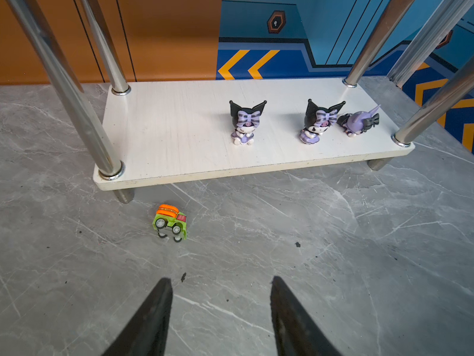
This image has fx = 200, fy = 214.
three-part gripper move to the figurines at column 247, row 123 = right by 4 centimetres / up by 2 centimetres / forward by 21 centimetres
